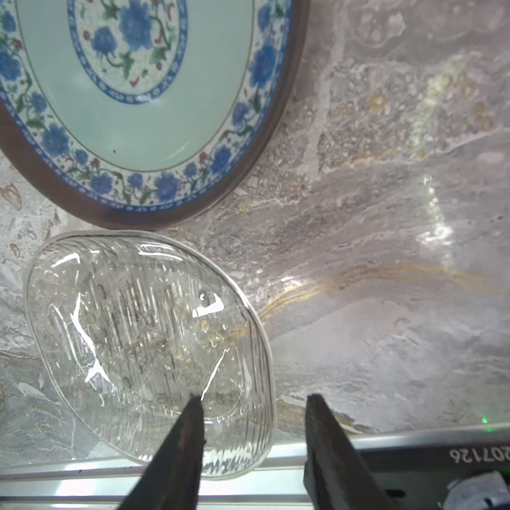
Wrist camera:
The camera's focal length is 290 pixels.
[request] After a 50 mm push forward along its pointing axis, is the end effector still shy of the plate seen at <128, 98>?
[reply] Yes
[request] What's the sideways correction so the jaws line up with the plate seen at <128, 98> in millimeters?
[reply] 55 left
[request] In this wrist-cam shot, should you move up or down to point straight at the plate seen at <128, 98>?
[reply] up
